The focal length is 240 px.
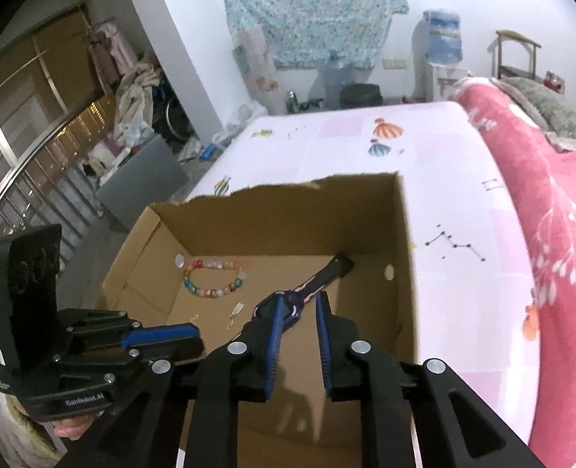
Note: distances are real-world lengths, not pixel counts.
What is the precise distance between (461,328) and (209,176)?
508 millimetres

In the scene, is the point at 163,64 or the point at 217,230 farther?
the point at 163,64

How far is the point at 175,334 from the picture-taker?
0.139 metres

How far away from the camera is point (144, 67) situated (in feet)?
4.453

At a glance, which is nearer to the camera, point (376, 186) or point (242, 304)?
point (376, 186)

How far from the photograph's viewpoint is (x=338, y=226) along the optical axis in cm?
23.2

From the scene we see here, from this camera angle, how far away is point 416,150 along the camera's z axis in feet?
1.158

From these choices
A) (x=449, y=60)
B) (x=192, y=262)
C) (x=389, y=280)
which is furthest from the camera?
(x=449, y=60)

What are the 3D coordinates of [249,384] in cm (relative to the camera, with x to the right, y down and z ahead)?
(-1.2, 4.4, 6.1)

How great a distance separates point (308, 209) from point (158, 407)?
19.7cm

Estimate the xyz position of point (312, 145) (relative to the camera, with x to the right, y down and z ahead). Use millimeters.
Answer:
(46, -171, 450)

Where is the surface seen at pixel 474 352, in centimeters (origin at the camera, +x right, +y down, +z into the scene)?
(16.7, 10.6, 15.3)

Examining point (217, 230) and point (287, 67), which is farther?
point (287, 67)

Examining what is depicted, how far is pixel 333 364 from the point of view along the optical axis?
69 millimetres

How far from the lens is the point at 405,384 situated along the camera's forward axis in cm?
5.8

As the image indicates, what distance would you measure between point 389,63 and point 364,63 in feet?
0.611

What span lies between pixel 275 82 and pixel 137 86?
3.654ft

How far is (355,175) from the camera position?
0.184 meters

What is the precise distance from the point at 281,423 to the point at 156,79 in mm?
2130

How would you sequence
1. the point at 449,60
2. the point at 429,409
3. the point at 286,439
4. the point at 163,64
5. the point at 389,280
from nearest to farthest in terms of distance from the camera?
the point at 429,409
the point at 286,439
the point at 389,280
the point at 449,60
the point at 163,64

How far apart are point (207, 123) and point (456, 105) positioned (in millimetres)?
1653

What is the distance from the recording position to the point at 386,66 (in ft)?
4.420

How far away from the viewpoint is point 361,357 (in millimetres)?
68
